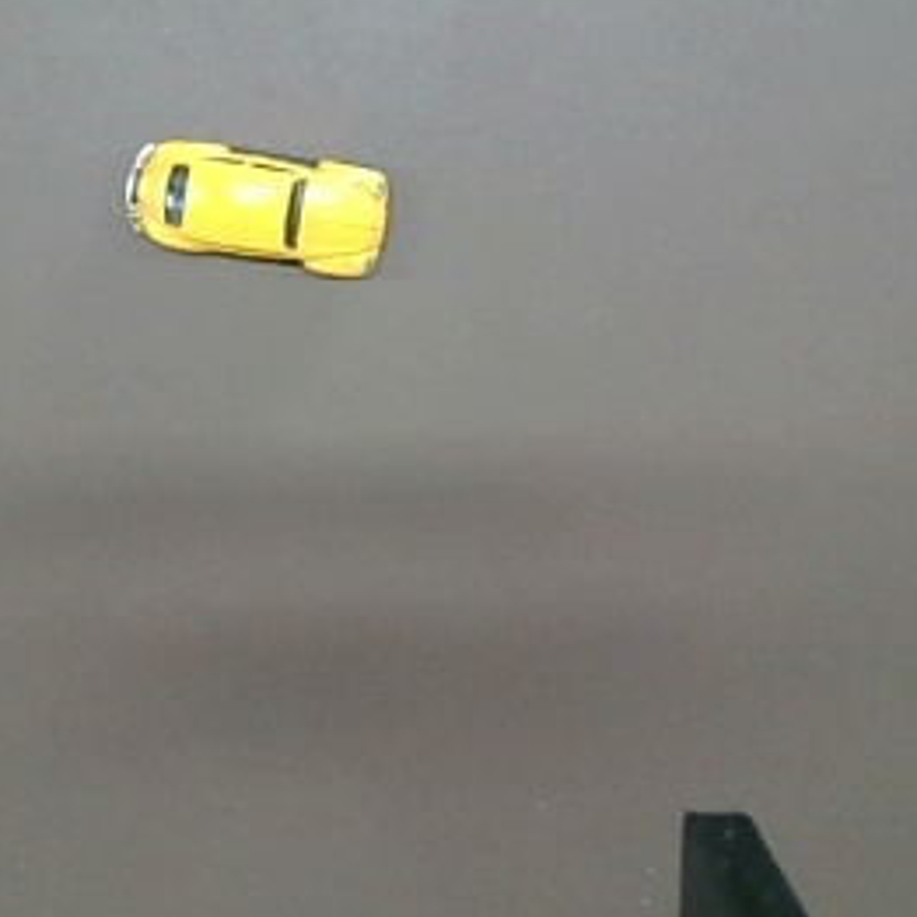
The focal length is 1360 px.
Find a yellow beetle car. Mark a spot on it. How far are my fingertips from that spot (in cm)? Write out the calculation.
Where the fingertips would meet: at (286, 836), depth: about 16.4 cm
Yellow beetle car: at (208, 201), depth: about 56.2 cm
Ahead = object depth - fingertip depth = 56.2 - 16.4 = 39.8 cm
Right of the fingertips: about -5.7 cm
Down from the fingertips: about -11.3 cm
Straight-line distance = sqrt(ahead^2 + right^2 + down^2) = sqrt(39.8^2 + (-5.7)^2 + (-11.3)^2) = 41.8 cm
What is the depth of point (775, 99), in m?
0.589
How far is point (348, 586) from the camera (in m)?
0.609
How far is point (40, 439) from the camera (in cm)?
60.2
